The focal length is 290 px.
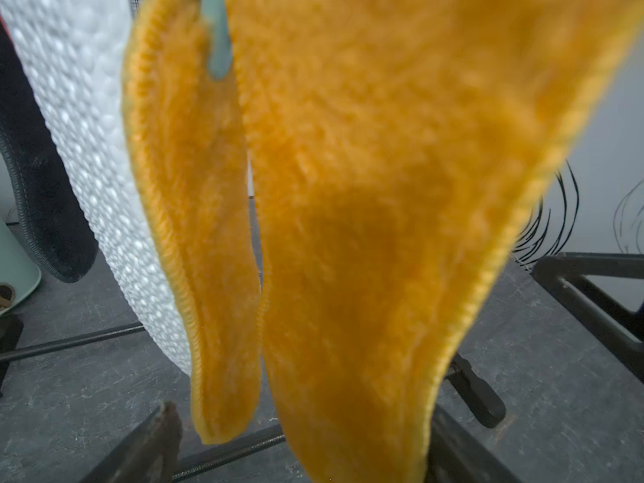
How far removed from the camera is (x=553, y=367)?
46.4cm

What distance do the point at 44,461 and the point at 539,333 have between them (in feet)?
2.270

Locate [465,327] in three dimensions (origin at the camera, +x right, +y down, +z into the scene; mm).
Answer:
(30, 17, 64)

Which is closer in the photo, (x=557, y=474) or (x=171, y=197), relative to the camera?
(x=171, y=197)

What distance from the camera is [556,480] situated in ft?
1.152

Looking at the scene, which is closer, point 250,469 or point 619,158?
point 250,469

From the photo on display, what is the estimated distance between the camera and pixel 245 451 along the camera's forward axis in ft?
1.032

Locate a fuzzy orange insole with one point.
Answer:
(354, 256)

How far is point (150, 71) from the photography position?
58mm

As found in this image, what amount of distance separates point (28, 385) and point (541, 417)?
2.152ft

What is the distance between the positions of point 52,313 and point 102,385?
0.499 feet

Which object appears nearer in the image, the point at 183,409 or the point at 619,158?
the point at 183,409

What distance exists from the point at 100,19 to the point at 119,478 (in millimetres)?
91

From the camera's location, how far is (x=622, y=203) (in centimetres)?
51.7

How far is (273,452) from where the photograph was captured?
32.0cm

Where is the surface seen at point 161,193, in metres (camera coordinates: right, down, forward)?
(-0.039, -0.011, 0.067)

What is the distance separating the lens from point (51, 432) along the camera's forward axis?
294 mm

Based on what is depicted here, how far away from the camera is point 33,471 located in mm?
267
